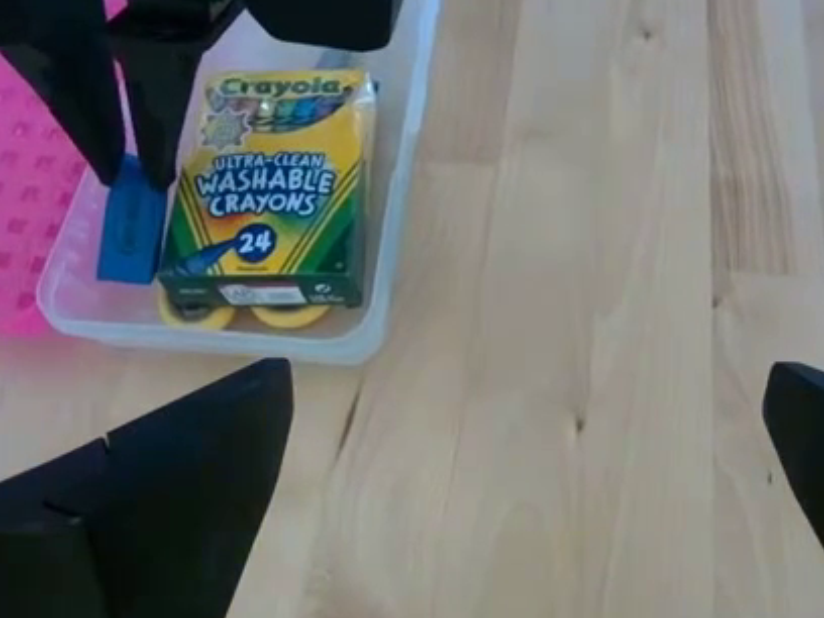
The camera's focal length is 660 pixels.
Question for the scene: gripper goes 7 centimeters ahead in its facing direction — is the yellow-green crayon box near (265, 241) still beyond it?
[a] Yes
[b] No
a
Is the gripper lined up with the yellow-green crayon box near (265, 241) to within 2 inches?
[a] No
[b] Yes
a
